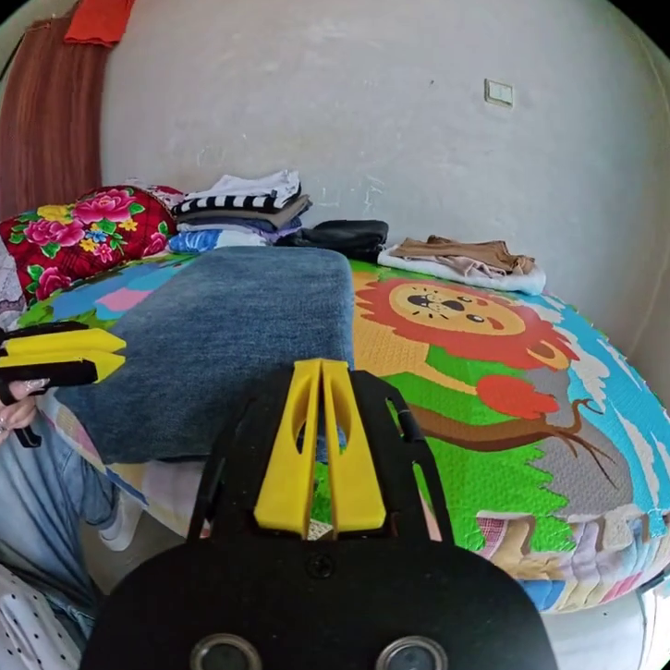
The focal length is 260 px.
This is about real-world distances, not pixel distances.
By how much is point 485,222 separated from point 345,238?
721mm

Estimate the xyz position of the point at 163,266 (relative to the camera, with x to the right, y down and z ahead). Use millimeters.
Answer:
(-615, -265, 812)

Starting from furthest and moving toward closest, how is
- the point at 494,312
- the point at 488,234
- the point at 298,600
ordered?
the point at 488,234 > the point at 494,312 > the point at 298,600

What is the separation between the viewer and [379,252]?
887mm

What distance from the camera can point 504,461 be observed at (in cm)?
19.5

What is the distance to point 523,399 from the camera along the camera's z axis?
10.65 inches

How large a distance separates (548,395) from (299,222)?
1200mm

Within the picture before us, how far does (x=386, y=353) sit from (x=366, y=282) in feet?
1.125

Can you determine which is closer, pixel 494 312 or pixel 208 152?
pixel 494 312

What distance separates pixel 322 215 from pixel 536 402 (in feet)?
3.932

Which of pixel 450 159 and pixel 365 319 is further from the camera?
pixel 450 159

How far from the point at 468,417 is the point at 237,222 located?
1014 mm

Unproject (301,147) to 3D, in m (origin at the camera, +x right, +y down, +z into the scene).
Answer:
(-0.145, -0.900, 1.077)

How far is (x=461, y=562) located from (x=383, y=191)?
1298 millimetres

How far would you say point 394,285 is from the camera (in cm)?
65.7

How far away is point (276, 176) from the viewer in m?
1.090

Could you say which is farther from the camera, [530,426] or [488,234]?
[488,234]

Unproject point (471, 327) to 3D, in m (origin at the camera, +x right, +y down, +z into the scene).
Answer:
(0.253, -0.019, 0.449)

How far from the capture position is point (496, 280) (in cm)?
72.4

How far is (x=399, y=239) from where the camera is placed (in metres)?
1.187

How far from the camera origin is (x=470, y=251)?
0.840 meters

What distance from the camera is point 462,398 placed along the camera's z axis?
0.899 feet

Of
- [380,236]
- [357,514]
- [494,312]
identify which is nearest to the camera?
[357,514]
